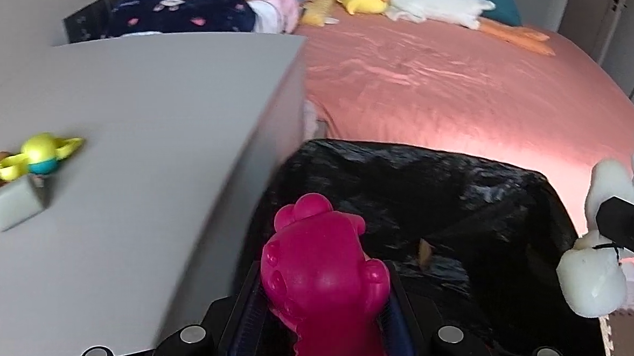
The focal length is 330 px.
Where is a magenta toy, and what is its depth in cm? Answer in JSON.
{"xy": [322, 291], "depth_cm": 8.9}
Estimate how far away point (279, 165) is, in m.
0.368
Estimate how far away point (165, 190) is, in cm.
19.9
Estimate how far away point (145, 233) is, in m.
0.177
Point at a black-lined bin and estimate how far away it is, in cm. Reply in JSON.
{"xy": [484, 200], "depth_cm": 37.4}
